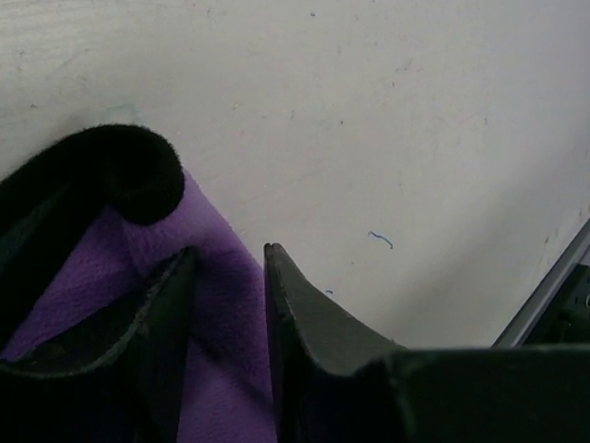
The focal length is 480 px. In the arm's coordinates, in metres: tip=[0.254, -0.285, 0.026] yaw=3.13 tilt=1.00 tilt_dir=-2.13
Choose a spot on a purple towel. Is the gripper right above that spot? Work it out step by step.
Purple towel: pixel (227, 419)
Going straight down, the gripper lands at: (223, 250)
Gap right in the image ≈ 0.004 m
Gap up in the image ≈ -0.058 m
Image right, in the arm's axes = (cos(yaw), sin(yaw)) = (cos(3.13), sin(3.13)) = (-1.000, 0.012)
Image up, in the arm's axes = (-sin(yaw), cos(yaw)) = (-0.012, -1.000)
Move = gap right × image right + gap up × image up = 0.004 × (-1.000, 0.012) + (-0.058) × (-0.012, -1.000) = (-0.003, 0.058) m
New position = tip + move = (0.254, -0.285) + (-0.003, 0.058) = (0.251, -0.227) m
Length of the move = √((-0.003)² + 0.058²) = 0.058 m
Lined up (within 0.02 m)? 0.058 ≥ 0.02, so no
